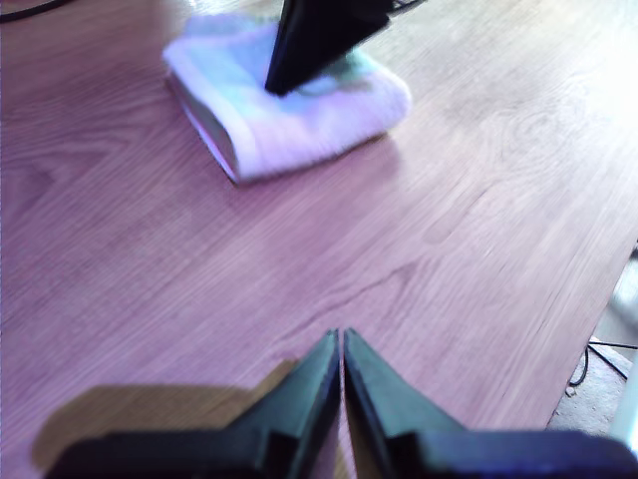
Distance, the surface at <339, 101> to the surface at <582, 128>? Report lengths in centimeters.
20.2cm
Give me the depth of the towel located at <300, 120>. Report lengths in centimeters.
28.6cm
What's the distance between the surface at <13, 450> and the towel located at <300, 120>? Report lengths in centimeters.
22.0cm
